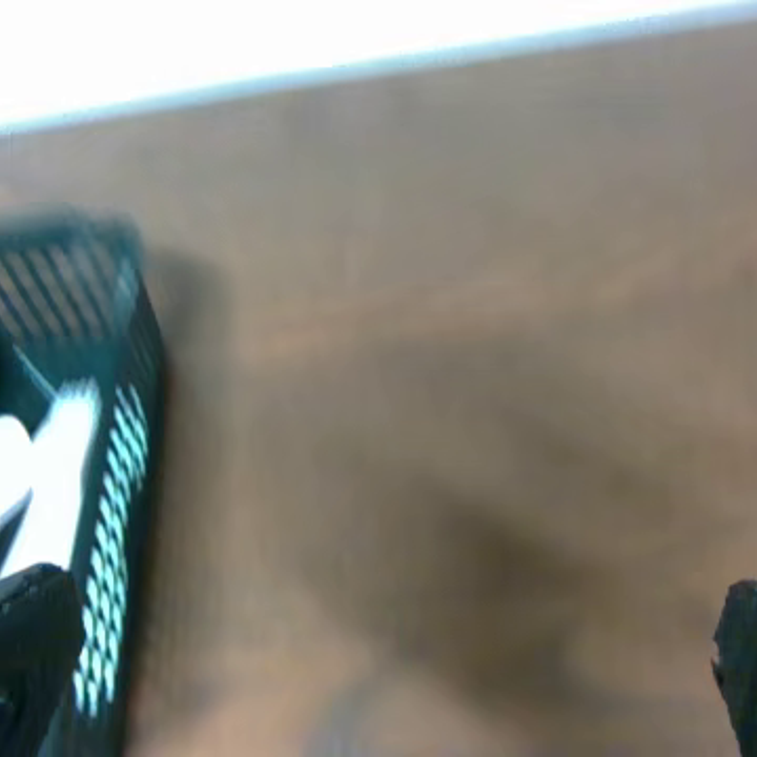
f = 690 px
The along-axis distance from the fingertips to the black basket at (28, 316) works out to 309 mm.
The arm's lateral step to align the jaws with the black basket at (28, 316) is 220 mm to the left.
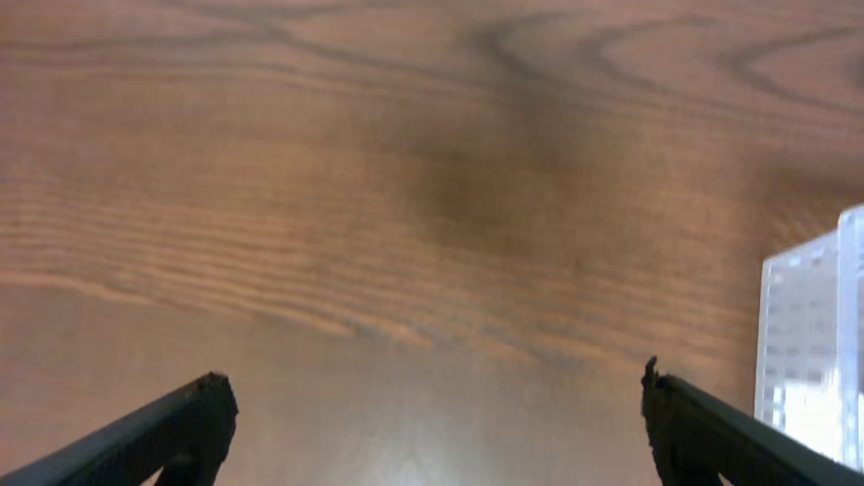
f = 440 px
The along-axis distance from the fingertips to the white container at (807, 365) works out to 118 mm.
The arm's lateral step to align the jaws with the white container is 209 mm to the right.
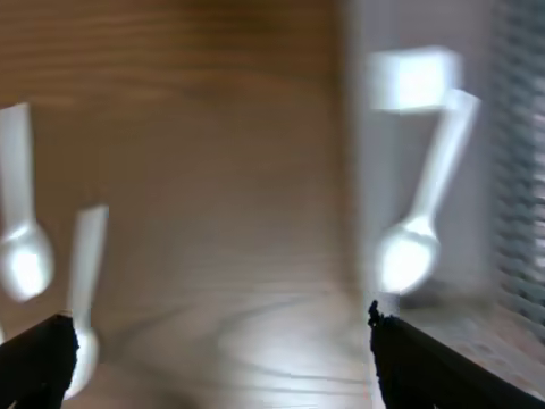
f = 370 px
The along-axis distance from the fingertips to the white spoon at (25, 260) works out to 200 mm.
The arm's lateral step to align the jaws with the white spoon at (25, 260) is 173 mm to the left.
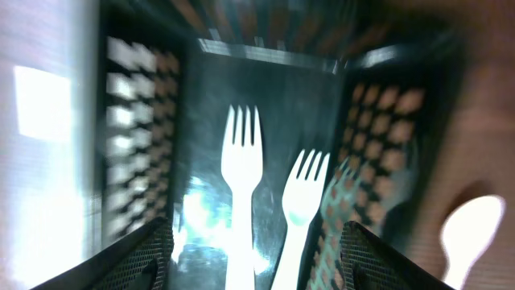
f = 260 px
The along-axis distance from the fingertips to the fork at (242, 154) works out to 80 mm.
The arm's lateral step to align the jaws with the fork at (242, 154) is 9 mm to the left.
